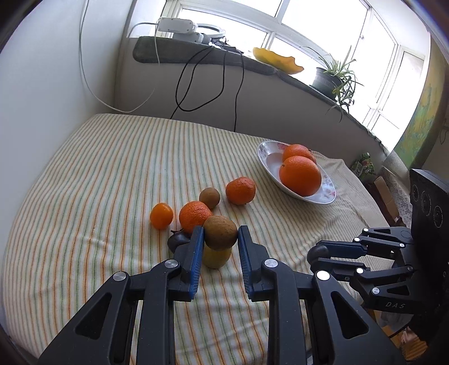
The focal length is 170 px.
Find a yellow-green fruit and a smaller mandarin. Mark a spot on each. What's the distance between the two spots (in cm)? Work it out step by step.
Yellow-green fruit: pixel (217, 258), depth ≈ 14.3 cm
Smaller mandarin: pixel (161, 215), depth ≈ 15.7 cm
Gap across the image ≈ 6.4 cm
Depth gap = 15.7 − 14.3 = 1.4 cm
Total distance = √(gap across the image² + depth gap²) = √(6.4² + 1.4²) = 6.6 cm
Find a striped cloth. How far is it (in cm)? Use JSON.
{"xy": [98, 174], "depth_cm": 19.1}
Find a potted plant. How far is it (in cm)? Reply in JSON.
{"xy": [334, 79], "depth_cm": 44.3}
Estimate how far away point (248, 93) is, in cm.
47.1
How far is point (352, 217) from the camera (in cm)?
29.3
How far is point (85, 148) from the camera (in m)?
0.212
